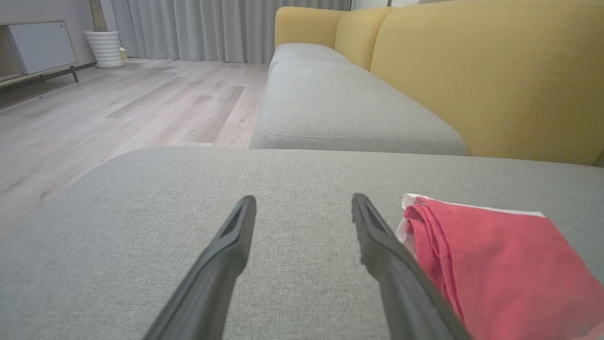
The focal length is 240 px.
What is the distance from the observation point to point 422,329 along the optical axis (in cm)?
5.5

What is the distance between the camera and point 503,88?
58.0 centimetres

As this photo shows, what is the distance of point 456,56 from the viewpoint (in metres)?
0.754

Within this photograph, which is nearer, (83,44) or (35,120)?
(35,120)

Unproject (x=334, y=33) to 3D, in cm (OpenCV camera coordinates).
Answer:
(33.1, -139.8, 254.0)

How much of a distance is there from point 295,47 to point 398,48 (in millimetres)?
1151

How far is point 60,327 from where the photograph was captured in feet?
0.519

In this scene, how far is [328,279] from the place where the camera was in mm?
199

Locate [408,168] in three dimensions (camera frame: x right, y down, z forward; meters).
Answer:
(0.164, -0.002, 0.376)

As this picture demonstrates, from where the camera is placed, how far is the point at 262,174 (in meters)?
0.338

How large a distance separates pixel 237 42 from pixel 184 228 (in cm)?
366.9

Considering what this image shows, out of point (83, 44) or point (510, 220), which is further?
point (83, 44)

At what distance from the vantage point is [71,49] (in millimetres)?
1993

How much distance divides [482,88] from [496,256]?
64.6 centimetres

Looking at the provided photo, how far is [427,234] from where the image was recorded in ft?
0.607

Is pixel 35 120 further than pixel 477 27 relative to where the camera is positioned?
Yes

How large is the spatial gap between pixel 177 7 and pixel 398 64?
10.681 ft

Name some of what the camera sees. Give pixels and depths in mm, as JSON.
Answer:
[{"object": "low cabinet", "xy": [41, 46], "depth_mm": 1728}, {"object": "white ribbed pot", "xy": [104, 49], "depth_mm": 2595}]
